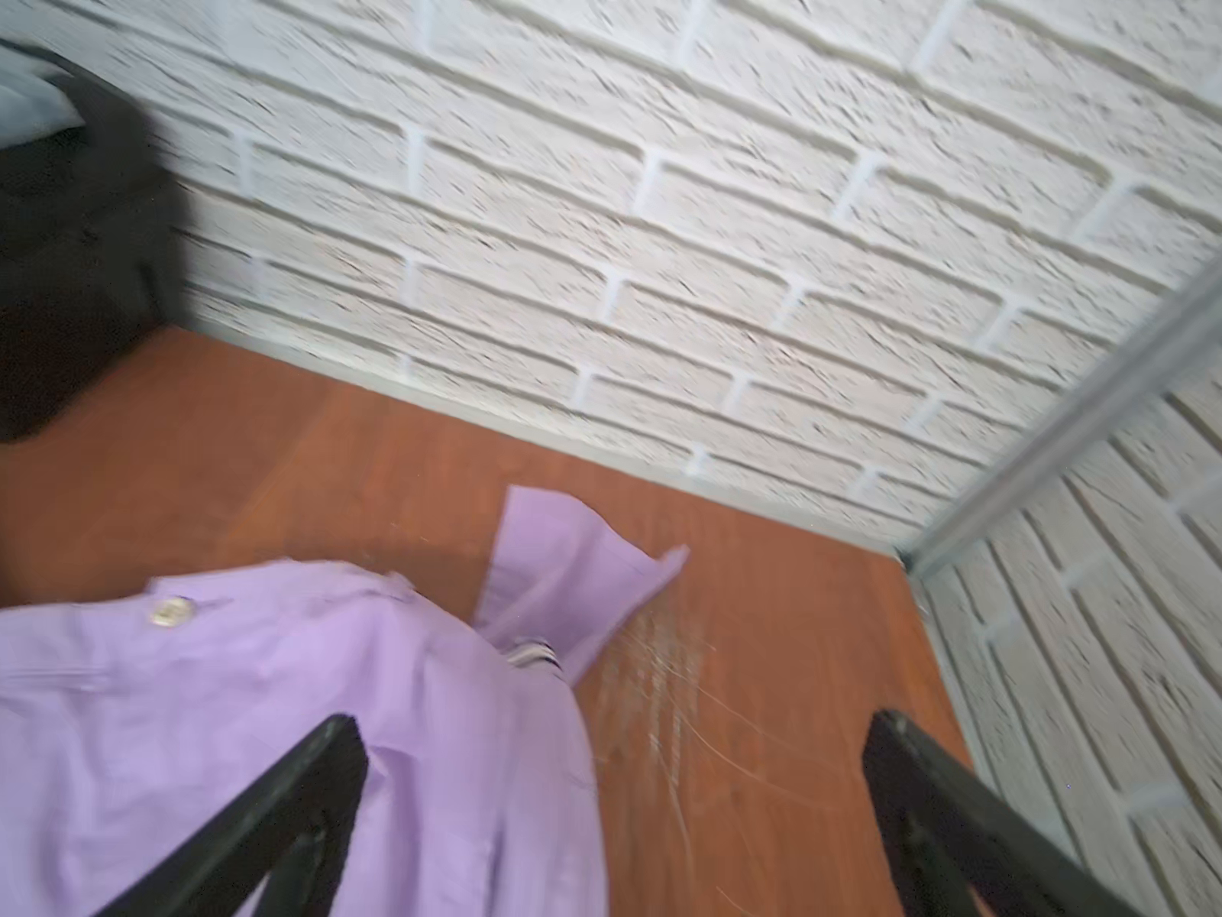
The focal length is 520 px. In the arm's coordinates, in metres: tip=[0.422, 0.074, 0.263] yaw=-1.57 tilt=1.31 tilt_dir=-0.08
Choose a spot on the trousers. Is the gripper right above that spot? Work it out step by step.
Trousers: at (227, 714)
Going straight down, the gripper lands at: (514, 894)
Gap right in the picture ≈ -0.136 m
Gap up in the picture ≈ 0.063 m
Picture right, in the arm's axes = (cos(yaw), sin(yaw)) = (cos(-1.57), sin(-1.57)) = (0.001, -1.000)
Picture up, in the arm's axes = (-sin(yaw), cos(yaw)) = (1.000, 0.001)
Move = gap right * picture right + gap up * picture up = -0.136 * (0.001, -1.000) + 0.063 * (1.000, 0.001) = (0.063, 0.136) m
Target = tip + move = (0.422, 0.074) + (0.063, 0.136) = (0.485, 0.210) m
Length of the move = sqrt(0.063^2 + 0.136^2) = 0.150 m
Lined up (within 0.02 m)? 0.150 >= 0.02, so no
